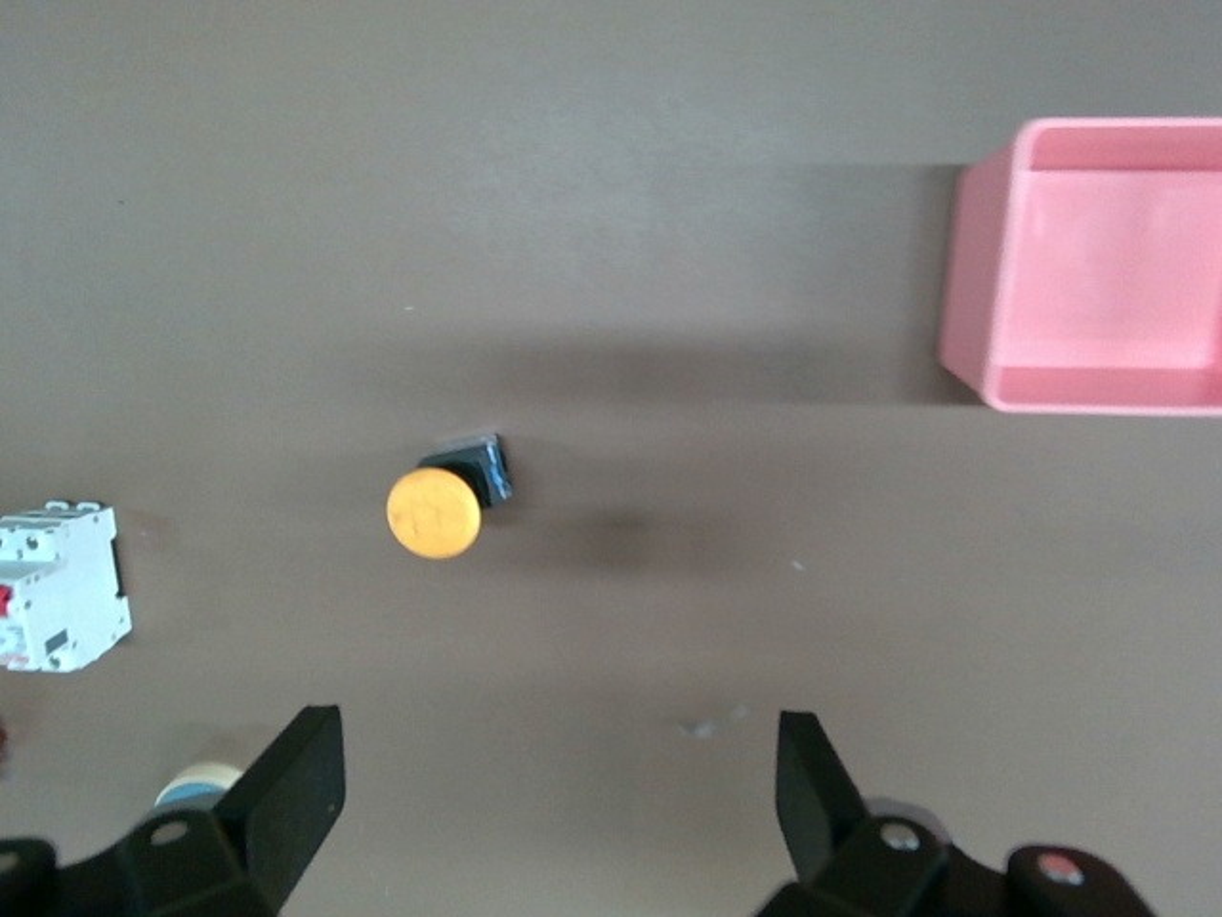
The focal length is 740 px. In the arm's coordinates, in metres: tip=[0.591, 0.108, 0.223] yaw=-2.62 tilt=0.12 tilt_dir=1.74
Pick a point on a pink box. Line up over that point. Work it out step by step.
Pink box: pixel (1083, 281)
Where the gripper would land: (608, 479)
Gap right in the image ≈ 0.226 m
Gap up in the image ≈ 0.098 m
Image right, in the arm's axes = (cos(yaw), sin(yaw)) = (cos(-2.62), sin(-2.62)) = (-0.867, -0.498)
Image up, in the arm's axes = (-sin(yaw), cos(yaw)) = (0.498, -0.867)
Move = gap right × image right + gap up × image up = 0.226 × (-0.867, -0.498) + 0.098 × (0.498, -0.867) = (-0.147, -0.198) m
Goal = tip + move = (0.591, 0.108) + (-0.147, -0.198) = (0.444, -0.090) m
Length of the move = √((-0.147)² + (-0.198)²) = 0.247 m
Lined up before moving (within 0.02 m)? 0.247 ≥ 0.02, so no
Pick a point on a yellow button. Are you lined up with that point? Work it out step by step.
Yellow button: pixel (430, 505)
Where the gripper would land: (608, 479)
Gap right in the image ≈ -0.070 m
Gap up in the image ≈ 0.009 m (measured in the arm's xy plane; from this camera angle, the point appears below the landing spot)
Image right, in the arm's axes = (cos(yaw), sin(yaw)) = (cos(-2.62), sin(-2.62)) = (-0.867, -0.498)
Image up, in the arm's axes = (-sin(yaw), cos(yaw)) = (0.498, -0.867)
Move = gap right × image right + gap up × image up = -0.070 × (-0.867, -0.498) + 0.009 × (0.498, -0.867) = (0.065, 0.027) m
Goal = tip + move = (0.591, 0.108) + (0.065, 0.027) = (0.656, 0.135) m
Length of the move = √(0.065² + 0.027²) = 0.070 m
Lined up (within 0.02 m)? 0.070 ≥ 0.02, so no
